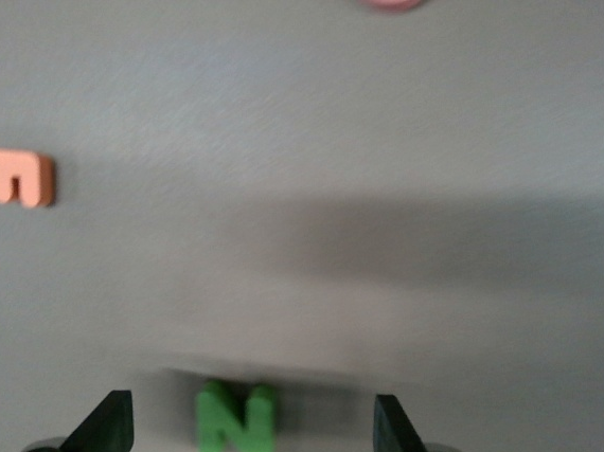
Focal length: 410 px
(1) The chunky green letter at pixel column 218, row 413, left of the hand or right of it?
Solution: Pretty sure it's left.
